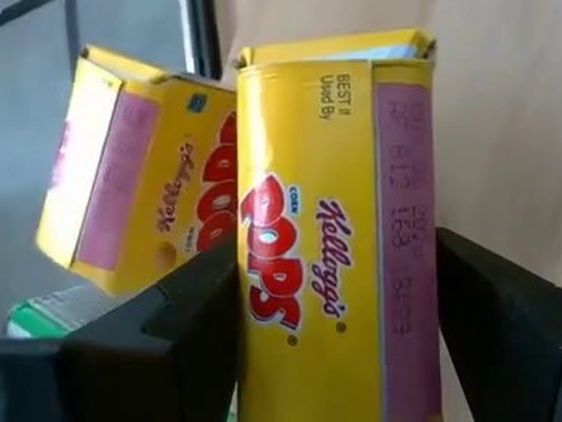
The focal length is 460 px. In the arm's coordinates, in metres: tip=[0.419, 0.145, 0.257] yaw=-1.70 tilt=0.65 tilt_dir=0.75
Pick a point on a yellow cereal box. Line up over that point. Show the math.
Yellow cereal box: pixel (139, 206)
Where the gripper would land: (347, 251)
Gap right in the image ≈ -0.066 m
Gap up in the image ≈ 0.010 m
Image right, in the arm's axes = (cos(yaw), sin(yaw)) = (cos(-1.70), sin(-1.70)) = (-0.129, -0.992)
Image up, in the arm's axes = (-sin(yaw), cos(yaw)) = (0.992, -0.129)
Move = gap right · image right + gap up · image up = -0.066 · (-0.129, -0.992) + 0.010 · (0.992, -0.129) = (0.018, 0.064) m
Target = tip + move = (0.419, 0.145) + (0.018, 0.064) = (0.437, 0.209) m
Length of the move = √(0.018² + 0.064²) = 0.066 m
Already lined up (within 0.02 m)? 0.066 ≥ 0.02, so no
